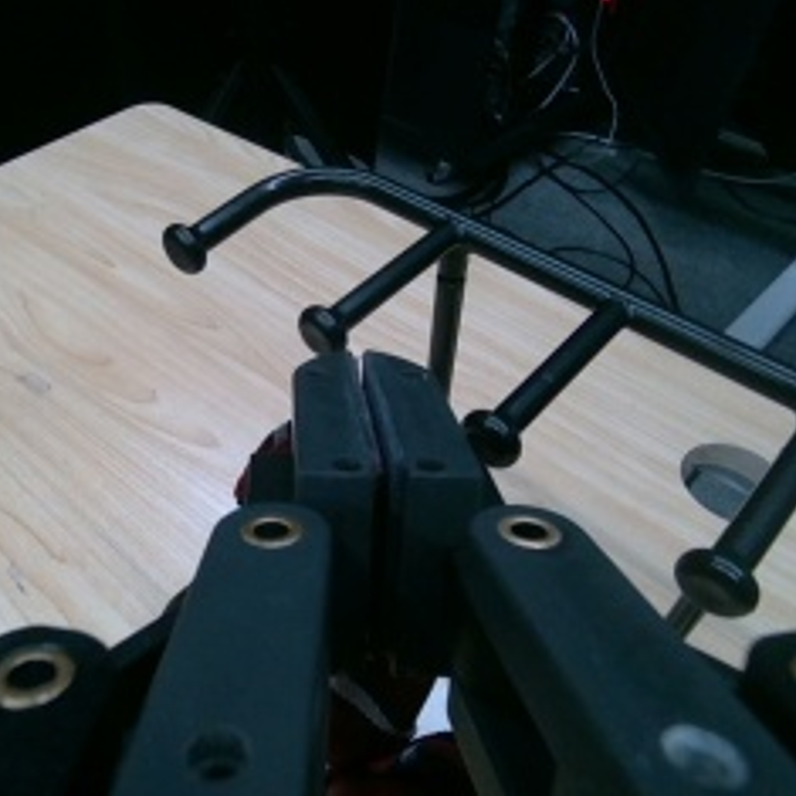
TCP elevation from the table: 208 millimetres.
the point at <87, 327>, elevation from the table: 0 millimetres.
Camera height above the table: 294 millimetres.
